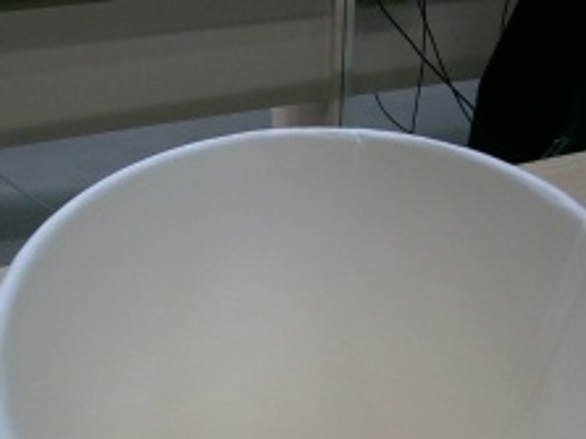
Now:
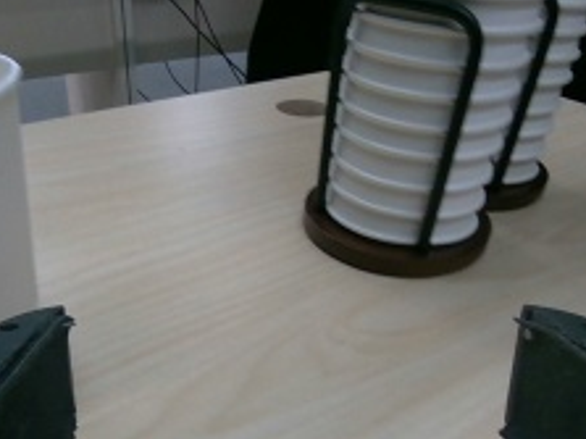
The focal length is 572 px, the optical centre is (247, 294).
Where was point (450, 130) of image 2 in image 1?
out of view
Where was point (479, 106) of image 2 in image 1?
out of view
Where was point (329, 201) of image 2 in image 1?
out of view
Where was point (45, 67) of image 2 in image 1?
[255, 100]
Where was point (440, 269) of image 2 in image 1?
out of view
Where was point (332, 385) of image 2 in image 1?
out of view
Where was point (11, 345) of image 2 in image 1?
on the gripper
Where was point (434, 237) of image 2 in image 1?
out of view
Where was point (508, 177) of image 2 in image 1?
out of view
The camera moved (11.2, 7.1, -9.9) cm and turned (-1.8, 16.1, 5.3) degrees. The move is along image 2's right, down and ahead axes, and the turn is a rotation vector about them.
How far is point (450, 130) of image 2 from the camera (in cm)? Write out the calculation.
In image 1: out of view, so can't triangulate
Depth by eye: about 25.4 cm
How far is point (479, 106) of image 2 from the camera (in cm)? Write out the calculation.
In image 1: out of view, so can't triangulate
Depth by eye: about 25.7 cm
